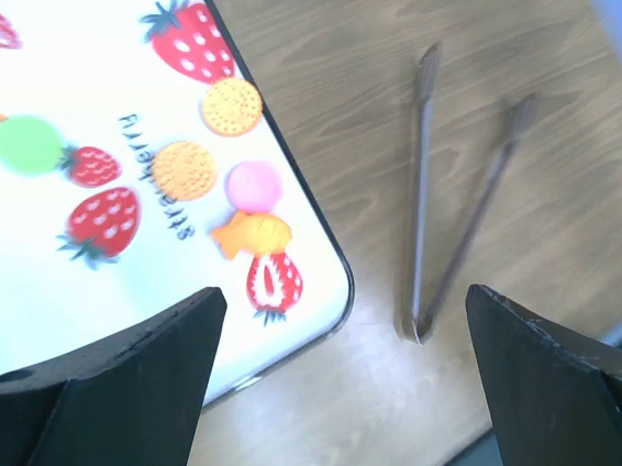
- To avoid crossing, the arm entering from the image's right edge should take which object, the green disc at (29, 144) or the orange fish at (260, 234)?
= the orange fish
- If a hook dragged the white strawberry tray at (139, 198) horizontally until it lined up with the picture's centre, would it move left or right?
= right
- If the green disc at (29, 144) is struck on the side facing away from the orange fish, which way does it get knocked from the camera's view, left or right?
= right
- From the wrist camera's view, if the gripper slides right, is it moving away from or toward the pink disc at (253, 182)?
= away from
